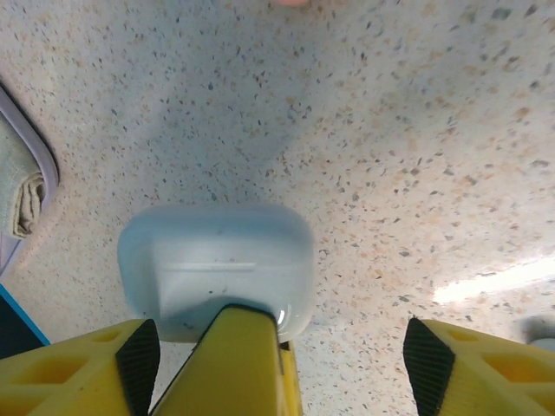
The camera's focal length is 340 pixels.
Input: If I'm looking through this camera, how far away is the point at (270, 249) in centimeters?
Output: 10.4 cm
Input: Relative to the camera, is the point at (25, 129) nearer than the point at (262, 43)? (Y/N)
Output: N
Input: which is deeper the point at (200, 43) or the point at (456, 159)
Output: the point at (200, 43)
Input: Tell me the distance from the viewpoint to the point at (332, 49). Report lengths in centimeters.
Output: 13.5 cm
